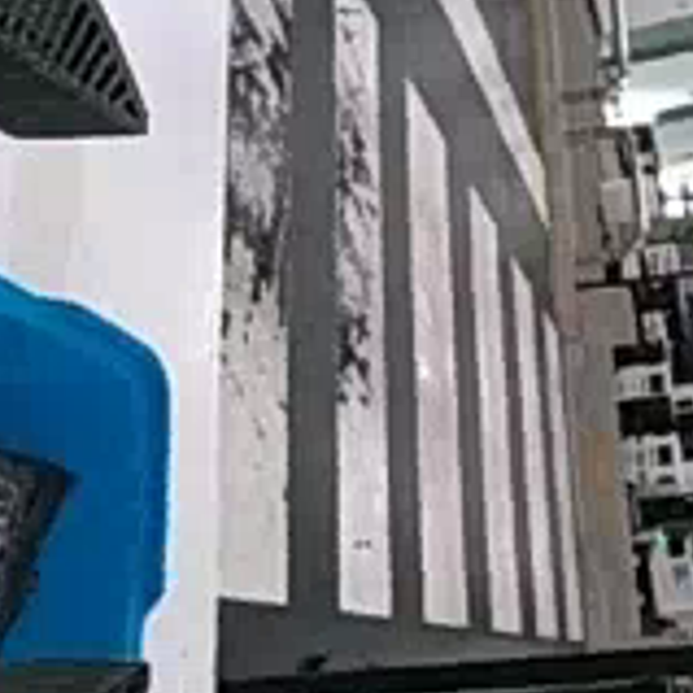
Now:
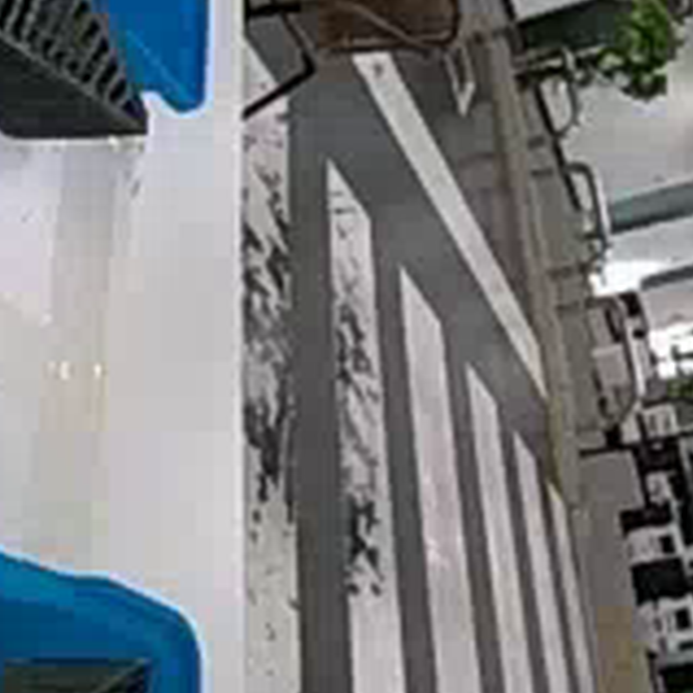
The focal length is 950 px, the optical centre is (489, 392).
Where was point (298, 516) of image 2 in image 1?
[290, 320]
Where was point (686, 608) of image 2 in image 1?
[669, 445]
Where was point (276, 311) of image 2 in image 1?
[276, 113]
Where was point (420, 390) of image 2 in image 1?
[420, 207]
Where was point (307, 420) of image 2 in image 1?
[304, 227]
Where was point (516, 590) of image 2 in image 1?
[503, 413]
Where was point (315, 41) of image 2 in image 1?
out of view
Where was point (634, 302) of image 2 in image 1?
[647, 137]
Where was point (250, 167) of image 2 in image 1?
out of view
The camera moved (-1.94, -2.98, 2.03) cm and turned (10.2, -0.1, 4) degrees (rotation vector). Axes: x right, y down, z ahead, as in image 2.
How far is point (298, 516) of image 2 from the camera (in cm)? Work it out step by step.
Match in image 1: (290, 320)
Lens distortion: small
Without the rotation = (290, 320) rotated by (-10.2, 0.1, -4) degrees = (292, 504)
Parallax in y = 504 − 516 = -12 px
Pixels from centre = 504 − 392 = 112 px
Depth = (focal length × move down − pixels from centre × move ahead) / parallax = (950 × (-2.98) − 112 × 2.03) / (-12) = (-2831 − 227.36) / (-12) = -3058.36 / (-12) = 254.9 cm
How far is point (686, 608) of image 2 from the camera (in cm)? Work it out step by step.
Match in image 1: (669, 445)
Lens distortion: small
Without the rotation = (669, 445) rotated by (-10.2, 0.1, -4) degrees = (685, 605)
Parallax in y = 605 − 608 = -3 px, too small to triangulate
Estimated depth ≈ 948.5 cm
